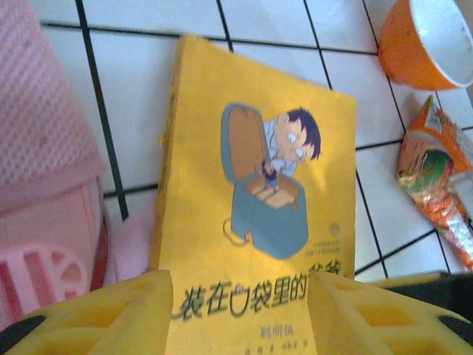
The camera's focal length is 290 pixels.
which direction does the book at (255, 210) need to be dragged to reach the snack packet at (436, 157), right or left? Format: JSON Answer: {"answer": "right"}
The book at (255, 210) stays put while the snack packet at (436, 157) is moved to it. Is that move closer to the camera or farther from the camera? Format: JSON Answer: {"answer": "closer"}
